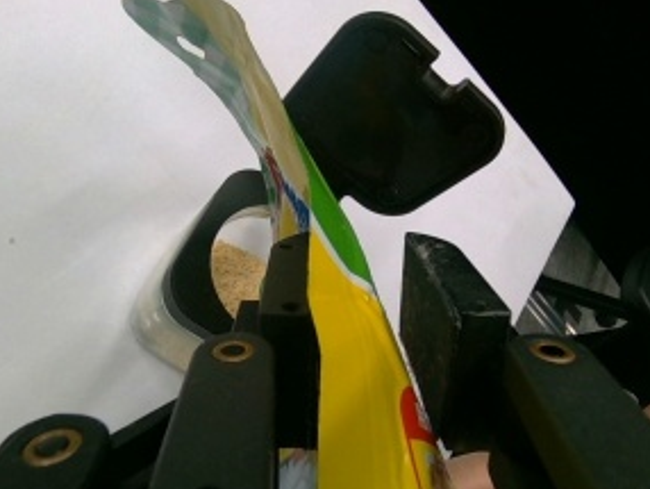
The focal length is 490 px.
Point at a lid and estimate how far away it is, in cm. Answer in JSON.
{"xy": [392, 117], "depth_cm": 18.2}
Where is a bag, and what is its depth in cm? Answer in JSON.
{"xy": [342, 337], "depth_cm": 8.0}
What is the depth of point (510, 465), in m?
0.071
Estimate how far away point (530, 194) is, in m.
0.438
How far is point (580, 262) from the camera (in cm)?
146.1
